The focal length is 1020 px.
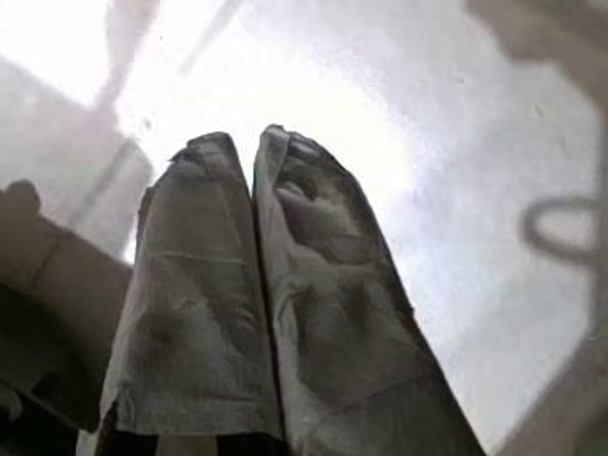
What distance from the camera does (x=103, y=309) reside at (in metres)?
0.666

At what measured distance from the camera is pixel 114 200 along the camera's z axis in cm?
65.4

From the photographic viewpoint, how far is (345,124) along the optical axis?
2.065 feet

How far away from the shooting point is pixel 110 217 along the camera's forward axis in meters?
0.653
